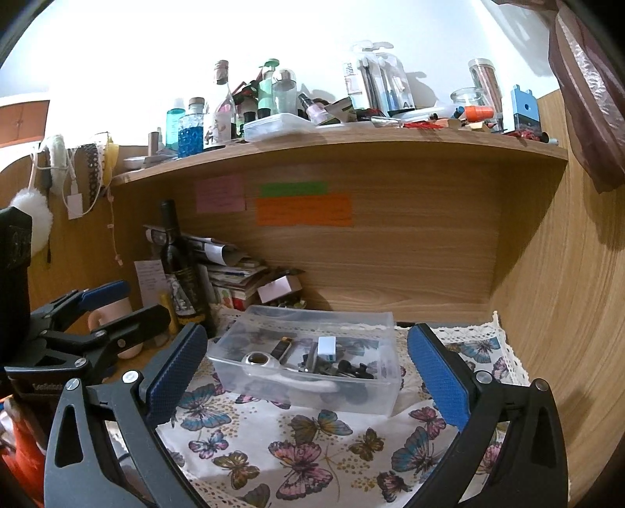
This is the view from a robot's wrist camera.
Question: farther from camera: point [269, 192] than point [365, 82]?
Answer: Yes.

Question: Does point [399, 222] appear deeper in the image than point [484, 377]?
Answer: Yes.

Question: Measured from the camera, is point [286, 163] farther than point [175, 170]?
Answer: Yes.

